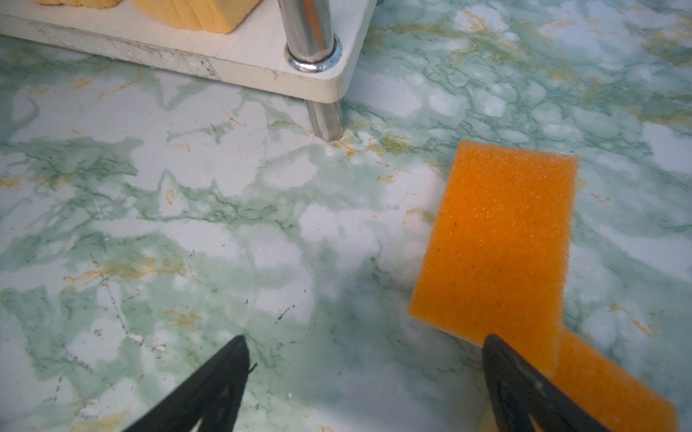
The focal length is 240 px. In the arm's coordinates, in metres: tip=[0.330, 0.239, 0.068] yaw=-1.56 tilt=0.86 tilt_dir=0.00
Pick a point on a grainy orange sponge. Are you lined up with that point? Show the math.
Grainy orange sponge: pixel (493, 272)
Spot straight below the gripper: (361, 336)
Error right in the image ≈ 0.071 m
Error up in the image ≈ 0.030 m
Image right, in the arm's axes = (cos(yaw), sin(yaw)) = (cos(-1.56), sin(-1.56)) = (0.011, -1.000)
Image up, in the arm's axes = (-sin(yaw), cos(yaw)) = (1.000, 0.011)
Move = error right · image right + error up · image up = 0.071 · (0.011, -1.000) + 0.030 · (1.000, 0.011) = (0.031, -0.071) m
Goal = tip + move = (0.330, 0.239) + (0.031, -0.071) = (0.361, 0.168) m
Distance to move = √(0.031² + (-0.071)²) = 0.077 m
Lined up (within 0.02 m)? 0.077 ≥ 0.02, so no
